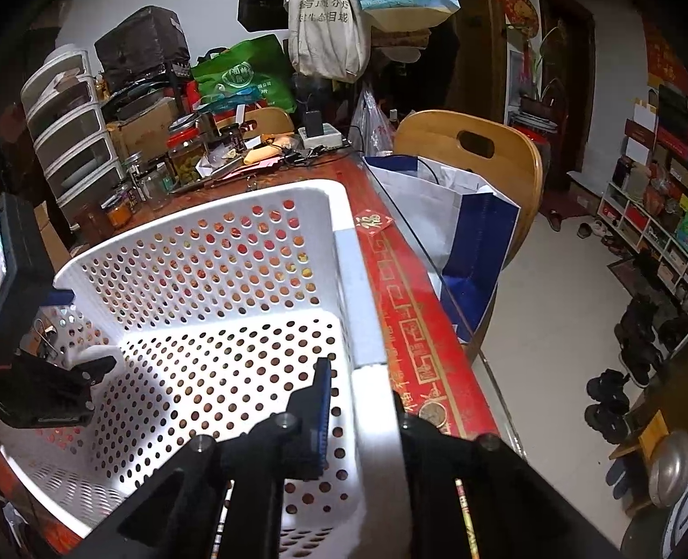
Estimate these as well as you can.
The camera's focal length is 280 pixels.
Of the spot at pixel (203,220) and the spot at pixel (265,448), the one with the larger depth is the spot at pixel (203,220).
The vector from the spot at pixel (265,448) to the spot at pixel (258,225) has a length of 8 in.
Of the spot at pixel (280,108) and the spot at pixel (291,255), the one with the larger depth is the spot at pixel (280,108).
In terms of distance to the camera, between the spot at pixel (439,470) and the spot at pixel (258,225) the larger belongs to the spot at pixel (258,225).
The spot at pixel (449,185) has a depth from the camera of 24 in.
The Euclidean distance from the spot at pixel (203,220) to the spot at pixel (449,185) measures 23 in.
